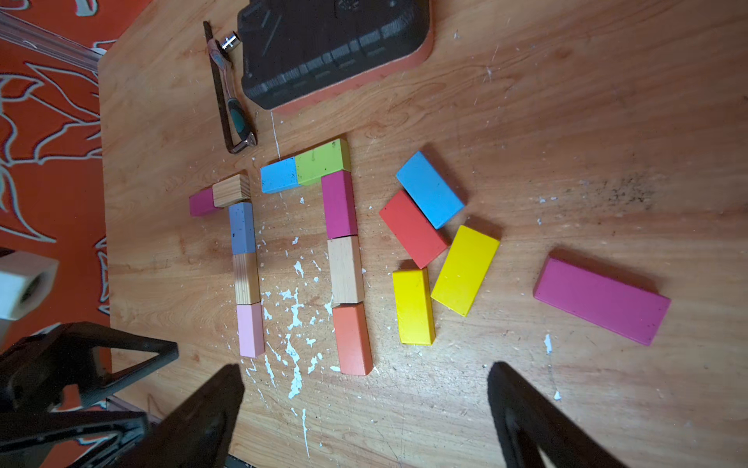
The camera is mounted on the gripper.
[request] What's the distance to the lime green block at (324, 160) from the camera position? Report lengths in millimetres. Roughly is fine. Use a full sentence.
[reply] The z-distance from the camera to the lime green block at (324, 160) is 269 millimetres.
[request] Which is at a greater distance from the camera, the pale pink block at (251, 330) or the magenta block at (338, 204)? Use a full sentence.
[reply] Of the pale pink block at (251, 330) and the magenta block at (338, 204), the camera is farther from the pale pink block.
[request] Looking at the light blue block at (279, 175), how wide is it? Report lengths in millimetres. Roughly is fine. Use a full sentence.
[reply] The real-world width of the light blue block at (279, 175) is close to 32 millimetres.
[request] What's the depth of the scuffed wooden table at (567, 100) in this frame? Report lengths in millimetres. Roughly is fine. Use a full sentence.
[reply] The estimated depth of the scuffed wooden table from the camera is 183 millimetres.
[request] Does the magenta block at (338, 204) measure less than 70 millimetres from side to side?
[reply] yes
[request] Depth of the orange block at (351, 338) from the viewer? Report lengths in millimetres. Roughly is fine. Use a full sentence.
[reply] The orange block at (351, 338) sits 256 millimetres from the camera.
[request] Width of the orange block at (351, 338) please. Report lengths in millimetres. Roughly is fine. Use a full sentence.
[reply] Width-wise, the orange block at (351, 338) comes in at 33 millimetres.
